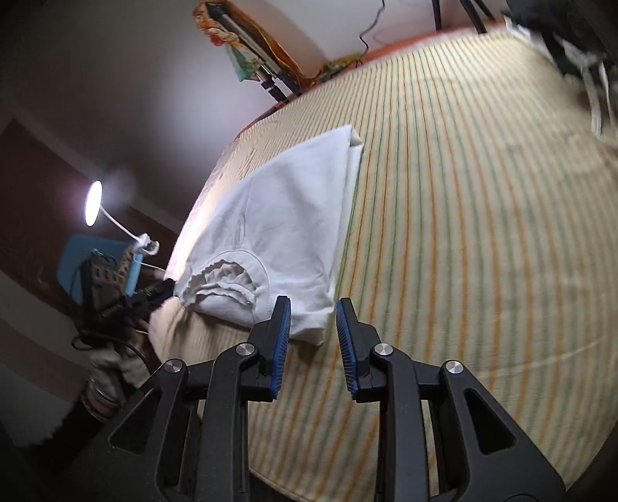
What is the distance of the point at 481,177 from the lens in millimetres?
121

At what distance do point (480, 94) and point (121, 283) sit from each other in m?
0.948

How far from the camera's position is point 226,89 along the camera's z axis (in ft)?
1.750

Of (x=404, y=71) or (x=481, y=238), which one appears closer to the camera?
(x=481, y=238)

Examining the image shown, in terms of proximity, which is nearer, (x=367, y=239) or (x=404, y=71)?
(x=367, y=239)

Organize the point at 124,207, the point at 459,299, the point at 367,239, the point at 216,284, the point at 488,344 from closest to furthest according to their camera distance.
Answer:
the point at 488,344, the point at 459,299, the point at 367,239, the point at 216,284, the point at 124,207

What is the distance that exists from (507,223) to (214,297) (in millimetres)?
230

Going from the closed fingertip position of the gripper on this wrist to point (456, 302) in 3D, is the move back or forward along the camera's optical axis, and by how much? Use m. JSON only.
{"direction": "back", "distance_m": 0.025}

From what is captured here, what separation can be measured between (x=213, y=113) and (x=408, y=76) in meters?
0.624

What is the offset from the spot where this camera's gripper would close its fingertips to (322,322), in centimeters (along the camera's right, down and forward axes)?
(0.6, 0.8, 0.1)

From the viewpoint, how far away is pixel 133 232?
4.425 ft

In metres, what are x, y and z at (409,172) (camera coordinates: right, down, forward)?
(0.076, -0.054, 0.163)

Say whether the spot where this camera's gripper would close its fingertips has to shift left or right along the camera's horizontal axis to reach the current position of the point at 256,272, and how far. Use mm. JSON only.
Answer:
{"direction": "left", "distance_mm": 43}

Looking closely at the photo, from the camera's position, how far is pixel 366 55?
35.5 cm

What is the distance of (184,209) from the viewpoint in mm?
1443

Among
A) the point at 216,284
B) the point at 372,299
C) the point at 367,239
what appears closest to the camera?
the point at 372,299

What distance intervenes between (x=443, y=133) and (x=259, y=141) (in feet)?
1.194

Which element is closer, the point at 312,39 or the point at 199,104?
the point at 312,39

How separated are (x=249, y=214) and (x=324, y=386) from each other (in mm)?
173

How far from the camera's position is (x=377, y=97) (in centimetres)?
24.3

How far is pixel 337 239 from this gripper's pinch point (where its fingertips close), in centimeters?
5.1

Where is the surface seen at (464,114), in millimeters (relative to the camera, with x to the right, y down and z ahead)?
(132, -110, 149)

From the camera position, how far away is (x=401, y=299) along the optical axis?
12.6cm

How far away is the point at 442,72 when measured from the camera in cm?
18.8

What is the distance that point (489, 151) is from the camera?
122mm

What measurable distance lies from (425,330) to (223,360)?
98mm

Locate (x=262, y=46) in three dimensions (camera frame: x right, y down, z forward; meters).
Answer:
(-0.097, -0.411, 0.363)
